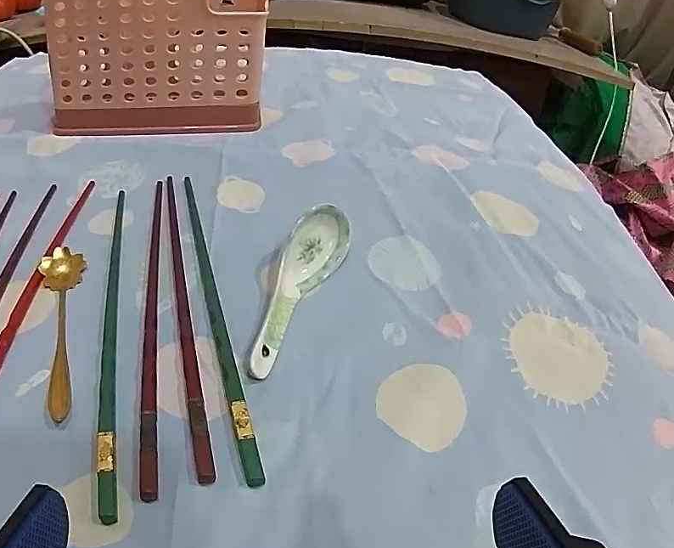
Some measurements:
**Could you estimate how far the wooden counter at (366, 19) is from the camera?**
79.0 cm

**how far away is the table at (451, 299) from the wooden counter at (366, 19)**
65.4 cm

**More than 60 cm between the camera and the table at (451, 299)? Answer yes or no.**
no

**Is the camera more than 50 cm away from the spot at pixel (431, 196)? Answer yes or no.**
no

